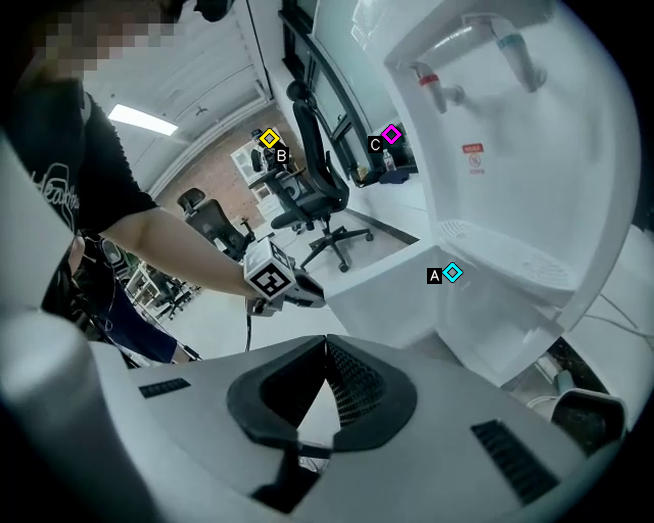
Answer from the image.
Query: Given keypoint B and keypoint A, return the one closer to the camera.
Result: keypoint A
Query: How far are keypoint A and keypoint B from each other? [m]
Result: 3.529
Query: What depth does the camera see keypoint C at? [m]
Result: 0.998
